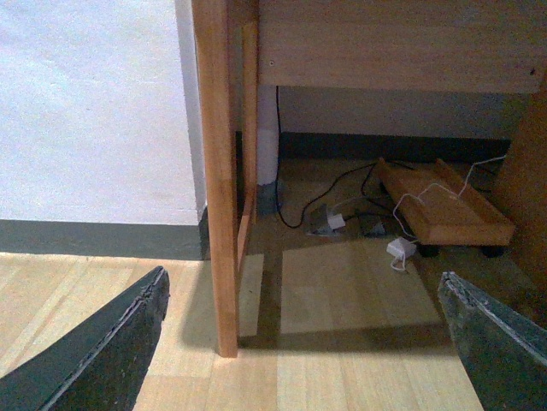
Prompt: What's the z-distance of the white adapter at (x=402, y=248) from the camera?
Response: roughly 36.2 in

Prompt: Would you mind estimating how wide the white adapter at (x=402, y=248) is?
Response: roughly 2.5 in

